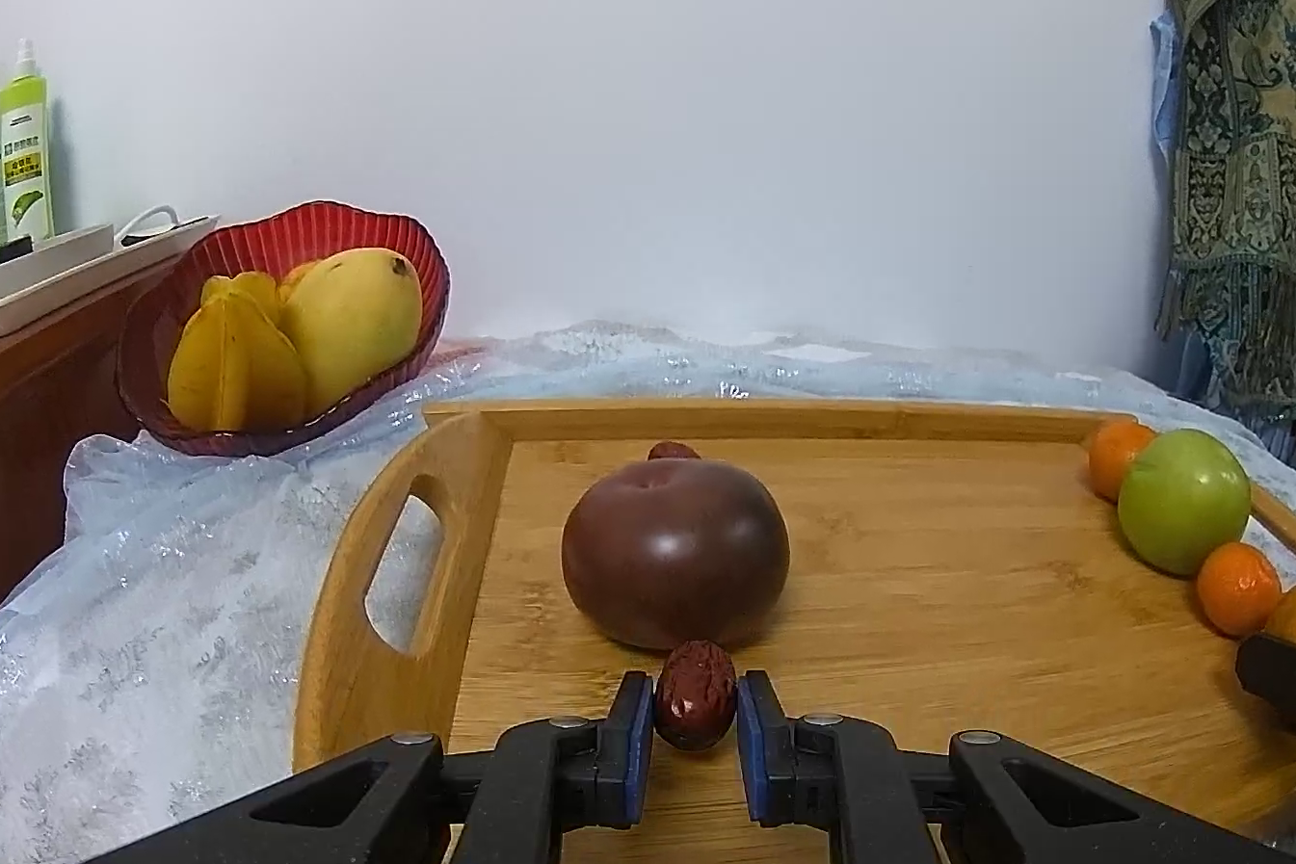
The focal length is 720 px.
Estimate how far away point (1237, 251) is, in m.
0.507
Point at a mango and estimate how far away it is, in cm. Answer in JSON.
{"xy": [357, 318], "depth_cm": 33.0}
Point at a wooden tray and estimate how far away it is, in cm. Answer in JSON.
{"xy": [944, 583], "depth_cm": 24.5}
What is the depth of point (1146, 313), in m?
0.676
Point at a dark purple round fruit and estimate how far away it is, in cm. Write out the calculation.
Location: (676, 554)
Edges: (569, 514), (781, 593)
Size in pixels = √((781 - 569)² + (593 - 514)²) = 226 px
True size ≈ 6.4 cm
Distance = focal length × true size / size in pixels = 720 × 6.4 / 226 = 20.4 cm
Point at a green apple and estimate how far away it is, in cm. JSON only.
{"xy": [1182, 501], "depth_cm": 23.2}
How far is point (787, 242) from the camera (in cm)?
60.7
